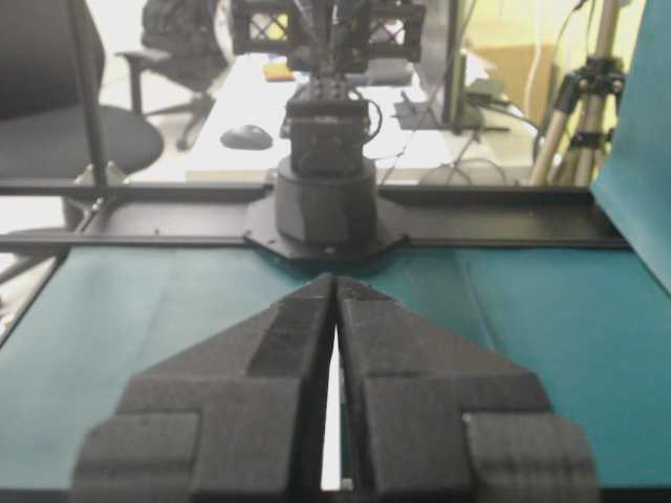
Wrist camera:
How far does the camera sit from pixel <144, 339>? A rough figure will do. It's about 55cm away.
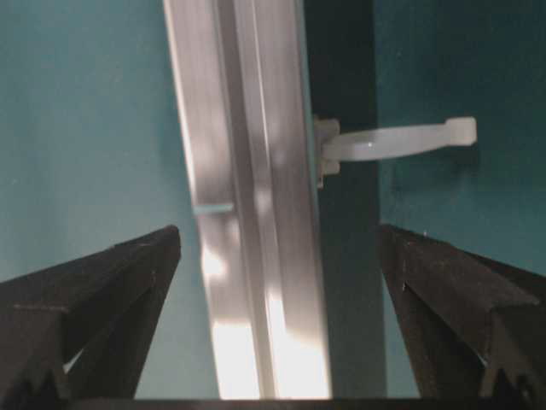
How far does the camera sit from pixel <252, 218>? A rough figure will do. It's about 14cm away.
